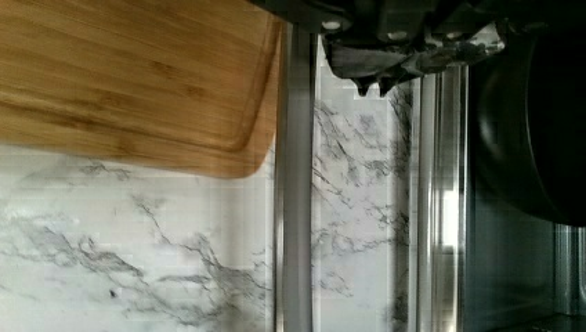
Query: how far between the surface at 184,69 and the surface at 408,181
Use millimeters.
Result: 210 millimeters.
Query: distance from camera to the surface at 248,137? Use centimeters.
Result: 25.3 centimeters.
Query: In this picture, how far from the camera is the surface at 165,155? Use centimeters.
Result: 22.5 centimeters.
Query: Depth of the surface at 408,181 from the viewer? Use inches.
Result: 14.1 inches.
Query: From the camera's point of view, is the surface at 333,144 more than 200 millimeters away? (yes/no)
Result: Yes.
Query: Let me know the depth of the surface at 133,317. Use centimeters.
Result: 23.2 centimeters.
